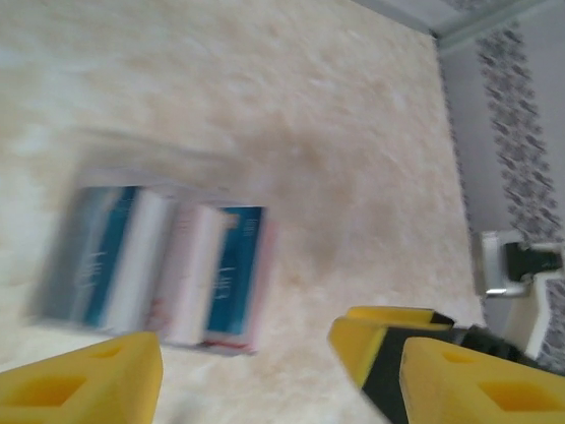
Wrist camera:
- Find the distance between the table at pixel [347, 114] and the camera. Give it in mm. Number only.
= 479
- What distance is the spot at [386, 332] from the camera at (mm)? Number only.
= 199
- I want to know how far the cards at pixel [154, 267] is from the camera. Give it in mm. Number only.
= 239
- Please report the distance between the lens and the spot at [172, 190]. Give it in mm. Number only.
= 317
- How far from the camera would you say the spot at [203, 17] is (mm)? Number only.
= 362
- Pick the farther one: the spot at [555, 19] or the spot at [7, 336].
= spot at [555, 19]
